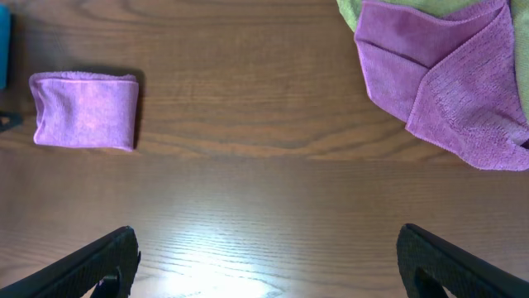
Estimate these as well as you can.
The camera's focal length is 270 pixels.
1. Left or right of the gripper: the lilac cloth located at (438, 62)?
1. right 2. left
1.
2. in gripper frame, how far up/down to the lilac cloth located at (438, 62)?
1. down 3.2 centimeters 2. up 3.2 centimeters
2.
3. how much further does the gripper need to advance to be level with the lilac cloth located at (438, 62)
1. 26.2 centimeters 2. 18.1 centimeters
1.
